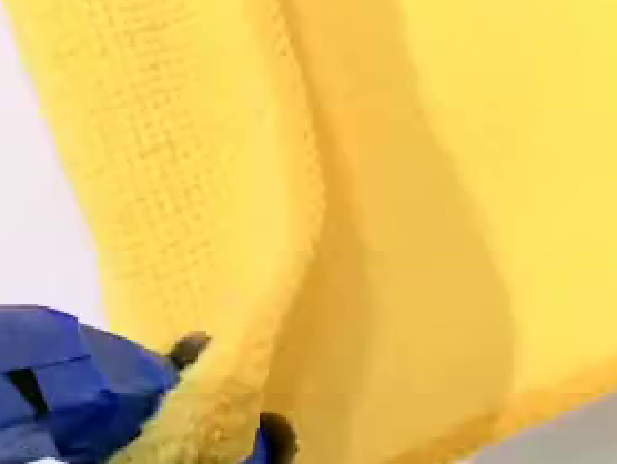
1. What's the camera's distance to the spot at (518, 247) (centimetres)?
around 16.4 cm
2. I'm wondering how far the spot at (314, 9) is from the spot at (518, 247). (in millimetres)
around 59 mm
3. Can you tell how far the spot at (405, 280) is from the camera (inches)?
around 6.7 in
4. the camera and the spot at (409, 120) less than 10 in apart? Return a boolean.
true
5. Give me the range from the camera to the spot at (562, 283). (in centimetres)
around 16.0 cm
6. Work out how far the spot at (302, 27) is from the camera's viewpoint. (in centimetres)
around 18.8 cm
